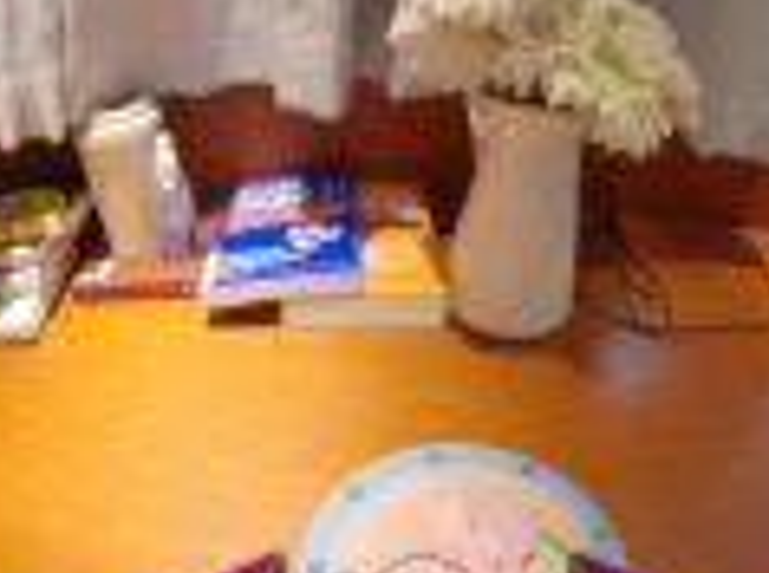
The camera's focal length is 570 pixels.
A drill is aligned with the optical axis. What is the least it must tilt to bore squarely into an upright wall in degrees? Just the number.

37

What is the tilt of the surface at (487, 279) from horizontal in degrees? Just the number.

74

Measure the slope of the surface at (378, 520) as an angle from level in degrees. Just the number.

1

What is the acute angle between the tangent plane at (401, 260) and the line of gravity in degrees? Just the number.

88

